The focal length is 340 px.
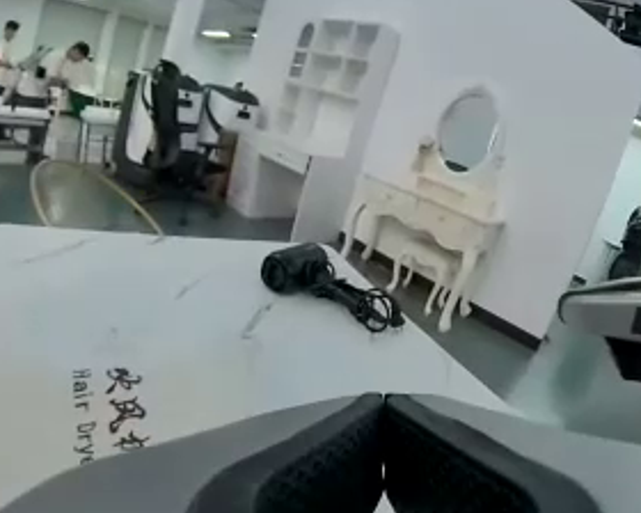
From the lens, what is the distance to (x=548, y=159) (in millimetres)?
1958

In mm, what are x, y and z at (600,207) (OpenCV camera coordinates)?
(1810, -297, 1785)

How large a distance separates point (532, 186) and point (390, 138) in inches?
48.48

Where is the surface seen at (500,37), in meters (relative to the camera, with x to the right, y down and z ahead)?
(1.274, -1.607, 2.013)

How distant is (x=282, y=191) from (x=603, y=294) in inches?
126.89

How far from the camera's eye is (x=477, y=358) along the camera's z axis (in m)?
1.95

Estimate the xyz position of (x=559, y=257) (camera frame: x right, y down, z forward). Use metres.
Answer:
(1.612, 0.033, 2.006)

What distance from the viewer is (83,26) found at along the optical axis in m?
4.96

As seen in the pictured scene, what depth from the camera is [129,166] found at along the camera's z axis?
3.08m

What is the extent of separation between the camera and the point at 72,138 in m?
4.10

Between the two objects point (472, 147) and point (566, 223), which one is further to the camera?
point (472, 147)

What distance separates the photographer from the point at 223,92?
3.40 metres

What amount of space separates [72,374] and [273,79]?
3.95 m

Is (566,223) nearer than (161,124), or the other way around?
(566,223)

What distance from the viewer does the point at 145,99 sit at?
288.3cm

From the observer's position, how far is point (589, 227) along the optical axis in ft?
6.08

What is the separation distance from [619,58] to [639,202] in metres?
2.94

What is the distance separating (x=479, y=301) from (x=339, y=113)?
204.6 cm

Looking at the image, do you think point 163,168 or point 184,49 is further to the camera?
point 184,49

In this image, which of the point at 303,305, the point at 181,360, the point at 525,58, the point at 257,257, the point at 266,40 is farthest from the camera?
the point at 266,40

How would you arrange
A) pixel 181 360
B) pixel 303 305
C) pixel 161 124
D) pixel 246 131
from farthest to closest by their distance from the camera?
pixel 246 131, pixel 161 124, pixel 303 305, pixel 181 360

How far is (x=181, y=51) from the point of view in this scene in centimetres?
344.1

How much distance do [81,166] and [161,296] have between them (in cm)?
364.4
